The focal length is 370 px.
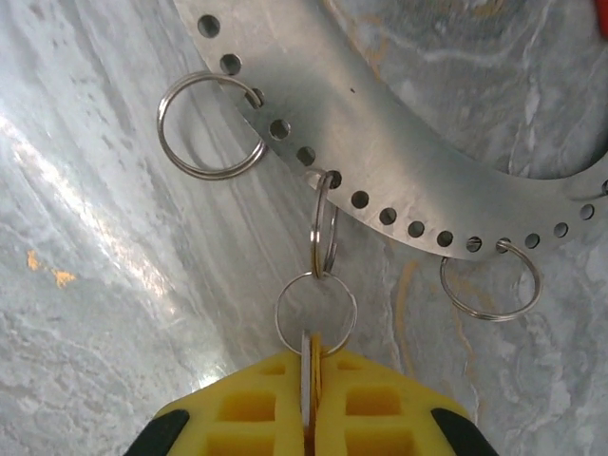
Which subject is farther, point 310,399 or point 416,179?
point 416,179

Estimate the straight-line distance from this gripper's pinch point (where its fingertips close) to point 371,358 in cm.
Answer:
2.0

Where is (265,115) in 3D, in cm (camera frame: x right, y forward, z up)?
(-0.9, 8.4, 2.6)

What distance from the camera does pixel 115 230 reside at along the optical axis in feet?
0.287

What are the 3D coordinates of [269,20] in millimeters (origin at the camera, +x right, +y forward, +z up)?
(-8, 79, 45)

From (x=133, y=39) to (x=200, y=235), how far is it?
0.045 m

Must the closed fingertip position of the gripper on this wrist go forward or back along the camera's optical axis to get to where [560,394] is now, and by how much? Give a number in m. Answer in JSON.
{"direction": "forward", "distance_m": 0.020}

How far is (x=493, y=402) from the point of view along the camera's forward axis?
0.367 ft

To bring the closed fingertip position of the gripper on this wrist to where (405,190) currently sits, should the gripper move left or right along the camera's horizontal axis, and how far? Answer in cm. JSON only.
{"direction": "right", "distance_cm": 2.4}

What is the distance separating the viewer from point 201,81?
0.081 m

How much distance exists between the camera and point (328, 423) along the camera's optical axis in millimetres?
60

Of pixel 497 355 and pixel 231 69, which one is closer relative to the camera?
pixel 231 69

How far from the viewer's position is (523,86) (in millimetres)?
88

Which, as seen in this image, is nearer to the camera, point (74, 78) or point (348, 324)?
point (74, 78)

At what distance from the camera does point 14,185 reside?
82mm

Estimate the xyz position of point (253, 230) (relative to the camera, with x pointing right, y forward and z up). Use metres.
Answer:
(-0.013, 0.091, 0.000)

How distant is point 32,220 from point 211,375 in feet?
0.191

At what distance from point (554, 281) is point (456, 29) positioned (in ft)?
0.238

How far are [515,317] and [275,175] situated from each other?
3.09 inches

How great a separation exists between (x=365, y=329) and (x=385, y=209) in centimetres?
3.3

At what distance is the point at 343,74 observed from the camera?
8.3 cm

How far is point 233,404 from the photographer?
0.234ft

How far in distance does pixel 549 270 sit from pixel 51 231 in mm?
128

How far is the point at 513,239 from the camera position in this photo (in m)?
0.098

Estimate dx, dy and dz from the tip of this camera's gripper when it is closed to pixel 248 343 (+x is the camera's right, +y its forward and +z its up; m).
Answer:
(-0.016, 0.005, 0.005)
